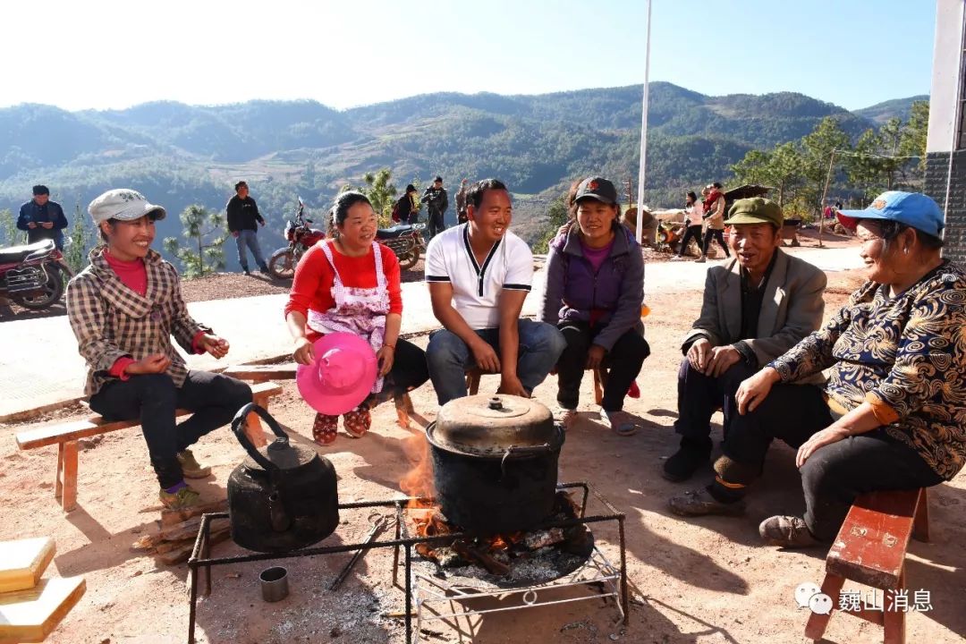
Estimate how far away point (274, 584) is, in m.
2.352
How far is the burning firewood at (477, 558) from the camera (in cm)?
223.2
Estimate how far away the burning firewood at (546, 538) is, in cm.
230.9
